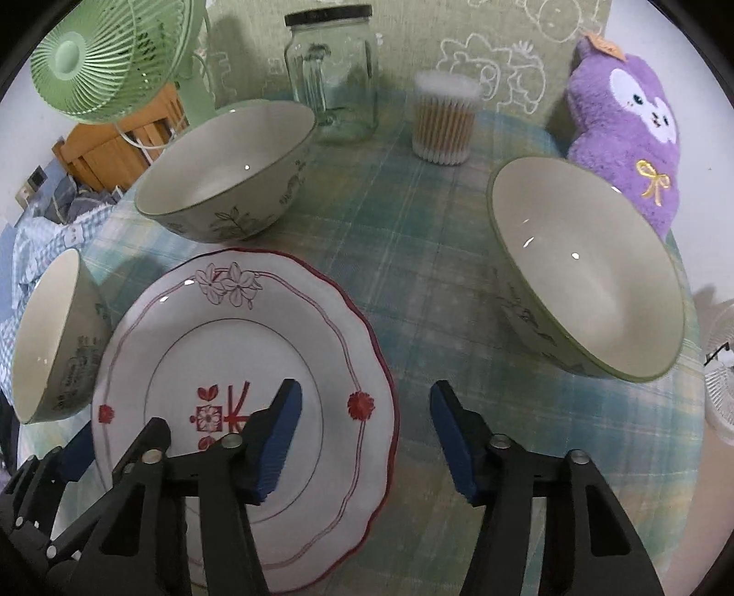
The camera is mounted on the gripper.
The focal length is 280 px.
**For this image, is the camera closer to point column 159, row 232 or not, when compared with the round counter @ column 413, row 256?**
No.

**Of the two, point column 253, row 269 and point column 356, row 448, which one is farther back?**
point column 253, row 269

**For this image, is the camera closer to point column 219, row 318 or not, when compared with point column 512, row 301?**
No.

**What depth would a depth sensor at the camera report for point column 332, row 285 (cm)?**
12.8

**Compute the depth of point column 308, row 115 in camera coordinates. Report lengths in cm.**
13.9

